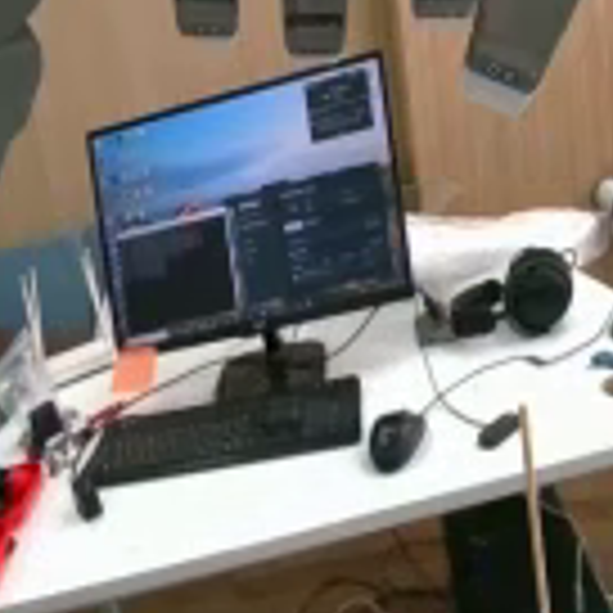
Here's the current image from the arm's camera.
1. Of the surface at (556, 223) and the surface at (380, 11), which one is farther from the camera?
The surface at (380, 11)
2. Need to know if the surface at (15, 178) is further from the camera than the surface at (227, 137). Return a boolean.
True
3. From the camera, how far is the surface at (83, 146)? [millimeters]
2629 mm
4. Order the surface at (574, 452) and the surface at (353, 367) by distance to the camera: which is closest?
The surface at (574, 452)
5. If you measured straight from the surface at (83, 146) to the surface at (353, 367) with a ruler, what would you get? [millimeters]
1949 mm
